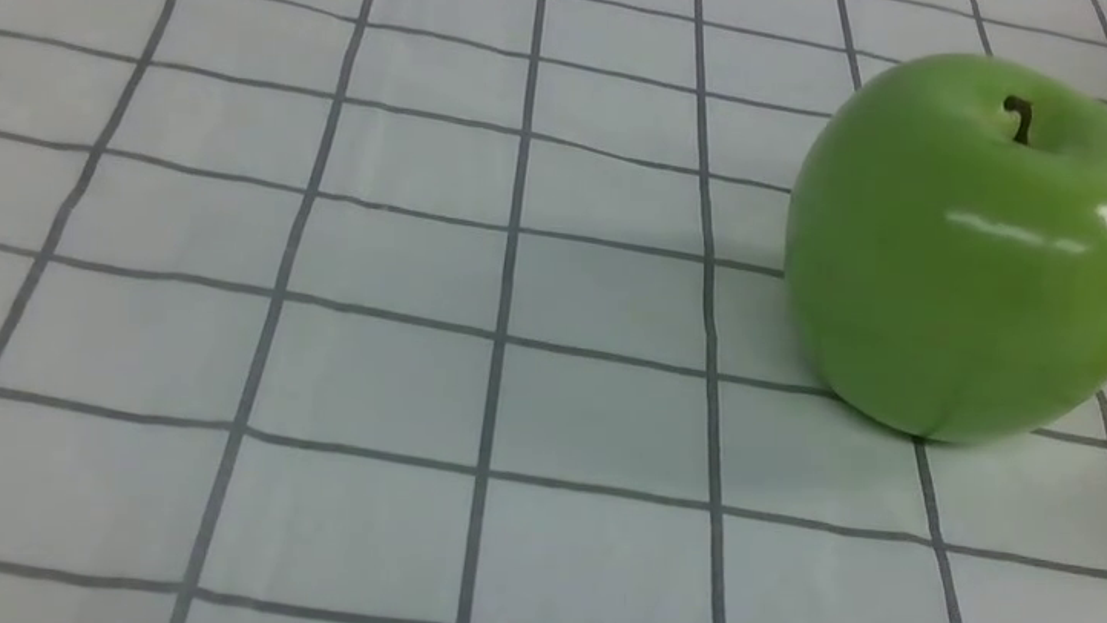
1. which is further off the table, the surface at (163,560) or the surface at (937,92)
The surface at (937,92).
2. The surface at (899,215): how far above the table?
5.6 centimetres.
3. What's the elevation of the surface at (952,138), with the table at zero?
6.9 centimetres.
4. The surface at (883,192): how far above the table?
5.7 centimetres.
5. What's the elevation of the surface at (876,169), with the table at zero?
5.9 centimetres.
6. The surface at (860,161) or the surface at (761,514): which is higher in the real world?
The surface at (860,161).
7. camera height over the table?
20.4 centimetres.
